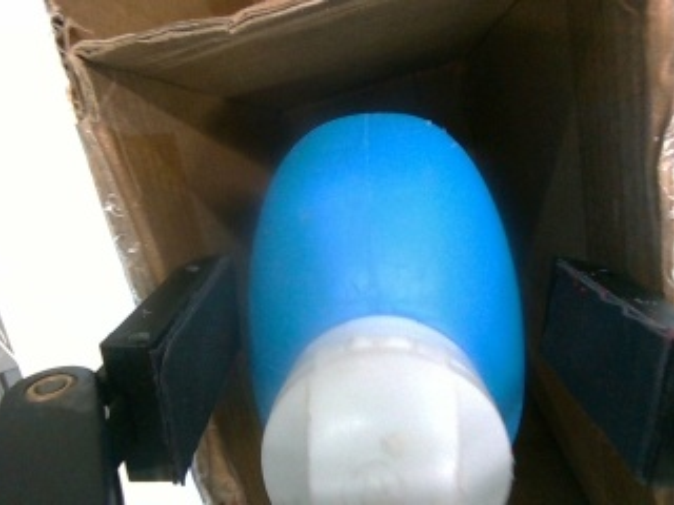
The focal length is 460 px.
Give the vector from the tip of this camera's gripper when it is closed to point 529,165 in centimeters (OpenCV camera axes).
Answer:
(4.8, -3.5, 2.8)

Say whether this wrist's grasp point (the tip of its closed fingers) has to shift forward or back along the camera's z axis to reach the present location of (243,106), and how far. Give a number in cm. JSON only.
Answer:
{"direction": "forward", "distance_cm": 5.4}

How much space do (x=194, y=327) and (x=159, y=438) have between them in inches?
0.68

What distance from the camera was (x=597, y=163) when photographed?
97 mm

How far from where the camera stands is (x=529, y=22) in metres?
0.119

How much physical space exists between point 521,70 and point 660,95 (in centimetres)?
6.9

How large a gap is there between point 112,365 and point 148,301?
1.3cm

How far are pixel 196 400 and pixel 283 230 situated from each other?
0.033m

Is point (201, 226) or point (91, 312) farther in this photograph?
point (91, 312)

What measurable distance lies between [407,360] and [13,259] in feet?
1.044

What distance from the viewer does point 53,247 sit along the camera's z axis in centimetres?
28.8

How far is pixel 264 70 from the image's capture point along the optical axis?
0.406 ft

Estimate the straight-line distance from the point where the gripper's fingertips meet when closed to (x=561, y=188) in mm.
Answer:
53

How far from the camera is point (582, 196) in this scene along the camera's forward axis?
0.351 ft

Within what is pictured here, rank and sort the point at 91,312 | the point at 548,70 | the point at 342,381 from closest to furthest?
the point at 342,381 → the point at 548,70 → the point at 91,312

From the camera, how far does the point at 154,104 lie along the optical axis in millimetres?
106

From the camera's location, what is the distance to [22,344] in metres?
0.309

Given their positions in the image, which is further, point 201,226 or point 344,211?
point 201,226

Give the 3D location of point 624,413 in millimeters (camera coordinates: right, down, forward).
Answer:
(46, 26, 72)

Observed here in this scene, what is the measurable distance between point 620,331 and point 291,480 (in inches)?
2.17

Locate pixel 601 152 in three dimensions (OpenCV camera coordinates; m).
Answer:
(0.055, -0.021, 0.094)

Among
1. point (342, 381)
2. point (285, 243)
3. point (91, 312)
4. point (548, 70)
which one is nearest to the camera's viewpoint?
point (342, 381)

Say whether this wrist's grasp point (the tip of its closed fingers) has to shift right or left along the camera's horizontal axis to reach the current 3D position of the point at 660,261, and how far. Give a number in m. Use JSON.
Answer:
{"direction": "right", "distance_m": 0.038}

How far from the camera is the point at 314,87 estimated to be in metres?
0.174

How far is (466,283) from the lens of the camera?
0.078 metres

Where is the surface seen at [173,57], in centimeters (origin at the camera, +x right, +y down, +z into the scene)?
(-3.3, -3.9, 9.3)

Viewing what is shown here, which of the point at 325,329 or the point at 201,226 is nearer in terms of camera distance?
the point at 325,329
